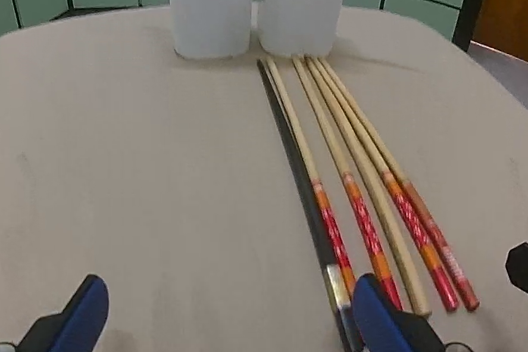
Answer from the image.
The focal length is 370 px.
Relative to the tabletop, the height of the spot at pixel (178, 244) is 0 millimeters.
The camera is 139 millimeters above the tabletop.
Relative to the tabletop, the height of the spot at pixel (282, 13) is 42 millimeters.
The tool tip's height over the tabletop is 21 millimeters.
